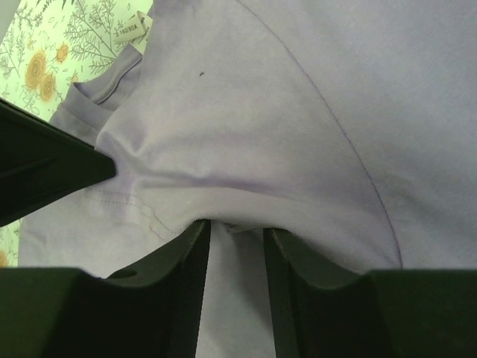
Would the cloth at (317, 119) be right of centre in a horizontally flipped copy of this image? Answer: No.
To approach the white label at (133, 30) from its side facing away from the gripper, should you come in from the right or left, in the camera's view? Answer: Left.
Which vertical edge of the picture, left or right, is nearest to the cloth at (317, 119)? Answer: Right.
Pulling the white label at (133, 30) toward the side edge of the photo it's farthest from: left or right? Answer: Right.
